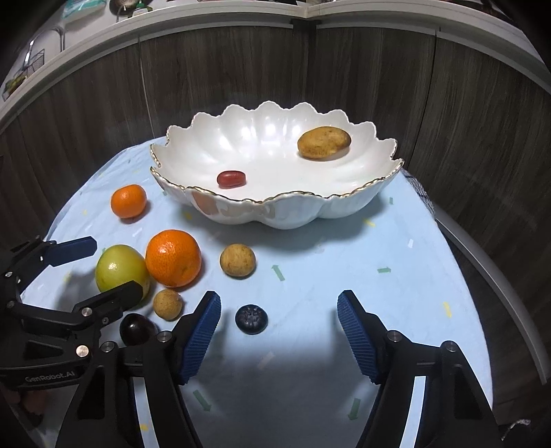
Which side of the red oblong fruit at x=228, y=179, right or left from the camera's view, is nearer to the brownish oval fruit at x=322, y=142 for a hand to reach in?
right
If the brownish oval fruit at x=322, y=142 were moved to exactly where the tan round fruit at x=238, y=260 is, would it look bigger in the photo?
yes
Split the photo with one vertical cut so the brownish oval fruit at x=322, y=142 and the small orange at x=173, y=252 land in different parts: is the brownish oval fruit at x=322, y=142 in the left or right part?
right
With focus locked on the small orange at x=173, y=252, does the red oblong fruit at x=228, y=179 sit behind the focus or in front of the focus?
behind the focus
With a depth crop keeping only points closer than some threshold, which of the tan round fruit at x=238, y=260 or the red oblong fruit at x=228, y=179 could be kept while the other is removed?
the tan round fruit
If a second camera were placed far out along the first camera's view direction, facing back at it, which object would it see as more distant, the brownish oval fruit at x=322, y=142 or the small orange at x=173, y=252?
the small orange
